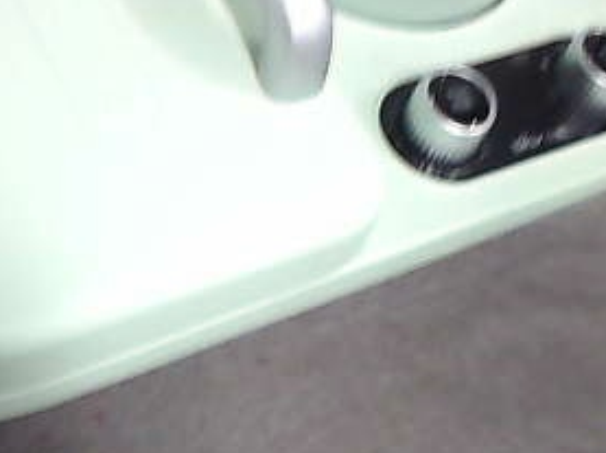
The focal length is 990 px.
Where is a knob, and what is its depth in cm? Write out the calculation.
Location: (451, 110)
Edges: (425, 155), (475, 70)
Size in pixels = √((475 − 425)² + (155 − 70)²) = 99 px
Actual size ≈ 4.0 cm
Depth = focal length × actual size ÷ size in pixels = 990 × 4.0 ÷ 99 = 40.0 cm
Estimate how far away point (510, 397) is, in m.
0.425
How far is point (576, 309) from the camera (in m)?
0.457
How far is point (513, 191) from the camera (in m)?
0.398
